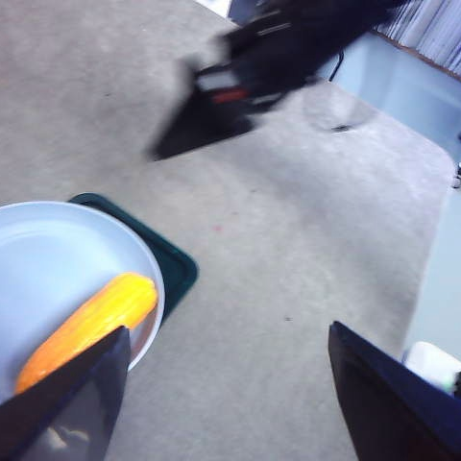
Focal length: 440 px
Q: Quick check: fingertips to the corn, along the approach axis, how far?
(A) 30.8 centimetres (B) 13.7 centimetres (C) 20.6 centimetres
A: C
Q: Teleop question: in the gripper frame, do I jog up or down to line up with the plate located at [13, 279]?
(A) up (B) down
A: B
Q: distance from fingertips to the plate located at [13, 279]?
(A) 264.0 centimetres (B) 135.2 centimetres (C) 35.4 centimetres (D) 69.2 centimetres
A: C
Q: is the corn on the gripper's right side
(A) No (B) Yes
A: A
